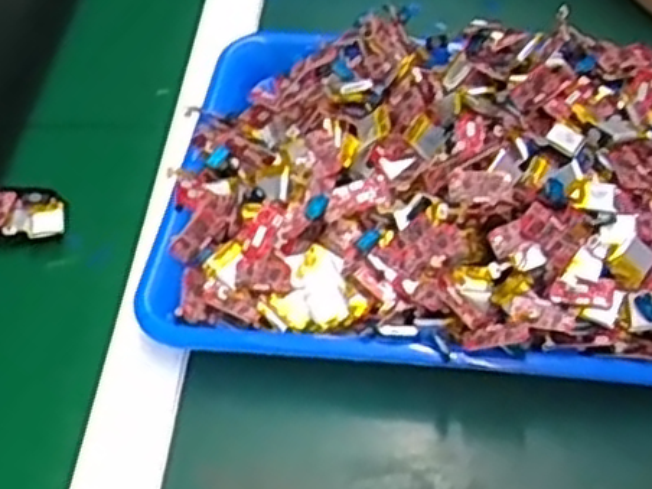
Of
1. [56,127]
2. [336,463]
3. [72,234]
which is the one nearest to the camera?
[336,463]

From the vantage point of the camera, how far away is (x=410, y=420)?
45.0 centimetres

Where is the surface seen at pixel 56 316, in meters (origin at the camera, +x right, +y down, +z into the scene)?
(-0.140, 0.038, 0.498)

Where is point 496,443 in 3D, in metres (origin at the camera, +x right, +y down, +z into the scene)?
(0.082, 0.096, 0.440)

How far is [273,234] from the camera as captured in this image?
47.5 centimetres

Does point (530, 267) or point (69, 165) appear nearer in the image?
point (530, 267)

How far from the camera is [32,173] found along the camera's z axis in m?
0.58

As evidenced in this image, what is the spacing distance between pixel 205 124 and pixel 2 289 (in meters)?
0.14

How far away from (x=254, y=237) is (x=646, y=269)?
195mm

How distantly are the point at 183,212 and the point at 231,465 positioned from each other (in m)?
0.14

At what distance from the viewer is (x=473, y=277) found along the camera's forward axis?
447 mm

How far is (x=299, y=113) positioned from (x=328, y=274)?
105mm

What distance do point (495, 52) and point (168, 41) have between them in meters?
0.24

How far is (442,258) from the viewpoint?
1.433ft

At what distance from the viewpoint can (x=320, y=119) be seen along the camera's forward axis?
20.41 inches

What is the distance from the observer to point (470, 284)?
44.7 cm

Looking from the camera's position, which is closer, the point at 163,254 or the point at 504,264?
the point at 504,264

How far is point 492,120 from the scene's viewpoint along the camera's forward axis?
50.3 cm

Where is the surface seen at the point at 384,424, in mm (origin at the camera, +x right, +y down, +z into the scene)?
(28, 87, 447)

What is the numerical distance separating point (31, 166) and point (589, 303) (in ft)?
1.15

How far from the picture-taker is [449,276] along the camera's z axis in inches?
16.98

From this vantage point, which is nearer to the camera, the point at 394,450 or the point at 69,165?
the point at 394,450

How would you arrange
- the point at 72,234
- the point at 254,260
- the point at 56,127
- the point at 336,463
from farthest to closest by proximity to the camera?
the point at 56,127 > the point at 72,234 > the point at 254,260 > the point at 336,463
